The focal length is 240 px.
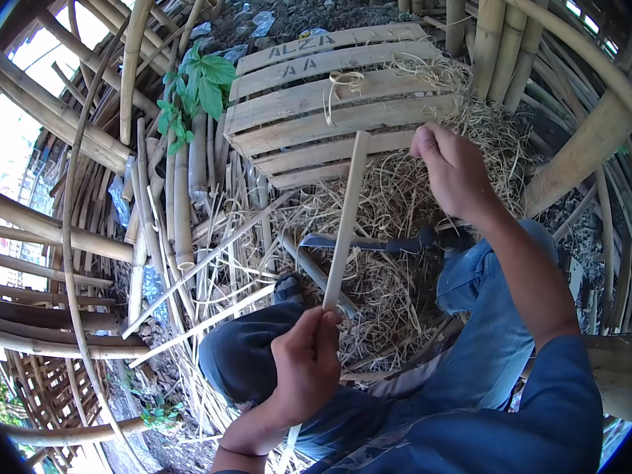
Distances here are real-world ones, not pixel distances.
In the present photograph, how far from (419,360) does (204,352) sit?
0.454m

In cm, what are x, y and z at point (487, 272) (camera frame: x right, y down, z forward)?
(27.2, 5.9, 31.3)

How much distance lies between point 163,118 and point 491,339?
1.410m

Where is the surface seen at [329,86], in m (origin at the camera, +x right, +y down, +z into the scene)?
(0.030, -0.345, 0.481)

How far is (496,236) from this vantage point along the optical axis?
204 mm

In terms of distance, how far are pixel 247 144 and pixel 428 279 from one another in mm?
646

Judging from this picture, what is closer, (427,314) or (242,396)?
(242,396)

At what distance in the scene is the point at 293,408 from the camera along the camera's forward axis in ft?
0.682

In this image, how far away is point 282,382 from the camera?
0.220 m

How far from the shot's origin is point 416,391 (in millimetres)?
419

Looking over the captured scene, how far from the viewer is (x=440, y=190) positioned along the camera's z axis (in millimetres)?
211

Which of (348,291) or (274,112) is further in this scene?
(348,291)

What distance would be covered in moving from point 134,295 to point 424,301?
1.307 meters

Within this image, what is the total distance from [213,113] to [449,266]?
43.73 inches

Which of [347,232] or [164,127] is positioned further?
[164,127]

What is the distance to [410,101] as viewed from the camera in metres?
0.452

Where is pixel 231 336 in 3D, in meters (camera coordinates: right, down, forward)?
(-0.126, 0.150, 0.325)

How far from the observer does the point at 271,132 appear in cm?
54.1

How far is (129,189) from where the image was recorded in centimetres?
97.1

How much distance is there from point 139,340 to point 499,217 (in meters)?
1.505

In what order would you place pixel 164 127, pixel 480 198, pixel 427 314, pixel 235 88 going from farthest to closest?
pixel 164 127, pixel 427 314, pixel 235 88, pixel 480 198

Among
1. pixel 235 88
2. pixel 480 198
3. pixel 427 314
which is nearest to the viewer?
pixel 480 198

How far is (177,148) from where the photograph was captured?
3.046 feet
